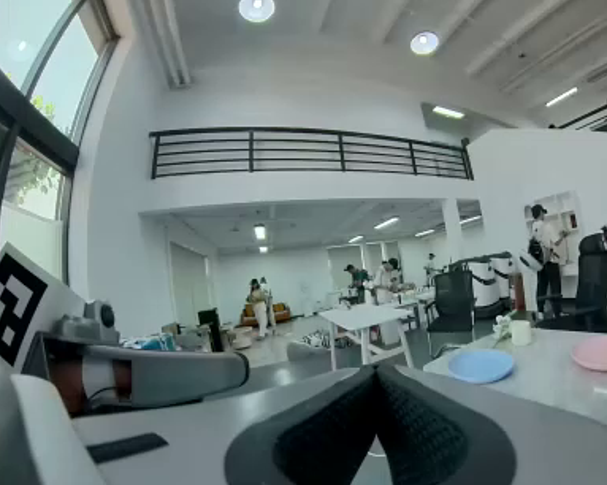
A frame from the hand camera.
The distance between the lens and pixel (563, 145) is 2.189 m.
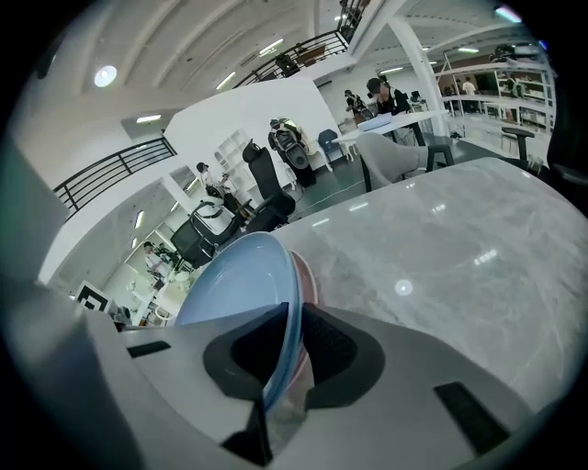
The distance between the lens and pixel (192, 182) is 4.300 m.
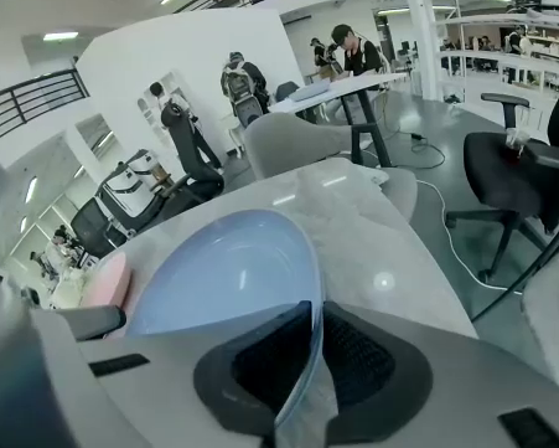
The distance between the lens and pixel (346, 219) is 0.207 m.
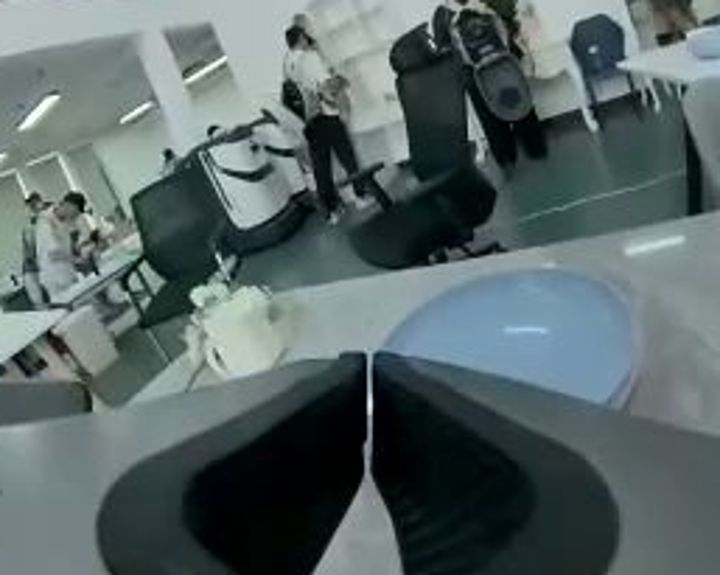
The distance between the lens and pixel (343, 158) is 3.604 m.
